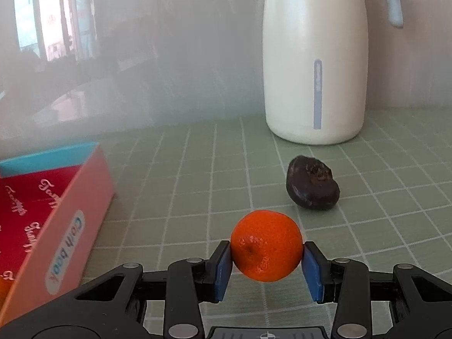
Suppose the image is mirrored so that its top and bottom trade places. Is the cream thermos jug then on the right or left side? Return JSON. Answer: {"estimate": "right"}
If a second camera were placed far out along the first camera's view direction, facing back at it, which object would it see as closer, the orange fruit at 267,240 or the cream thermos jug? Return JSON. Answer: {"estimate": "the cream thermos jug"}
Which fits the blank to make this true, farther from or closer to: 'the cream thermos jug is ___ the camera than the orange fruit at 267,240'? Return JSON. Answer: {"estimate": "farther from"}
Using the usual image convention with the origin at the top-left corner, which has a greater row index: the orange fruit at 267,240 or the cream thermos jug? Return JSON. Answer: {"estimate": "the orange fruit"}
